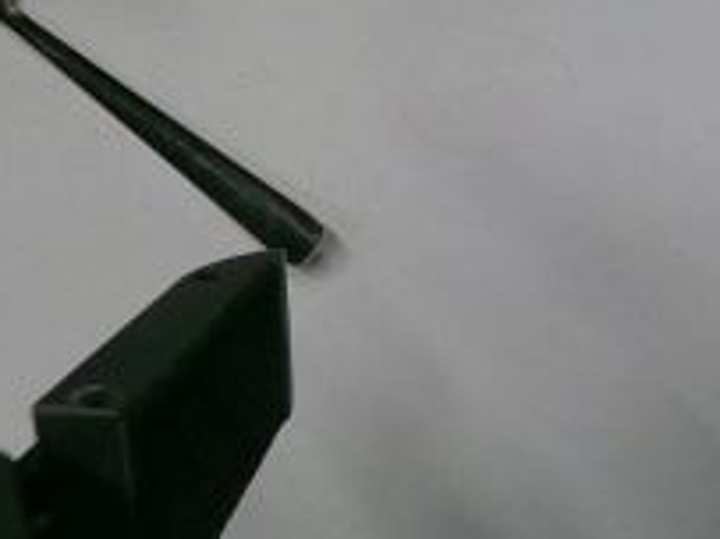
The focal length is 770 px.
What distance is the point at x=228, y=93 from the camera at, in inches? Leave out the unit.

7.4

Need to know the nearer one: the point at x=76, y=242 or the point at x=643, y=491.

point at x=643, y=491

Relative to the camera, is the point at x=661, y=257 nearer than the point at x=406, y=125?

yes

What is the direct line distance between the point at x=175, y=90 and the point at x=661, y=257, in inches? Leave out the unit.

4.7

The point at x=423, y=278 is how far from the camera, in inches? Leave out the unit.

5.8

What depth would a depth sensor at the camera report for the point at x=175, y=90, in inches? Leave out the unit.

7.6

Distance, the point at x=423, y=278 to the point at x=76, y=242, in inches? Leave out the unit.

2.9

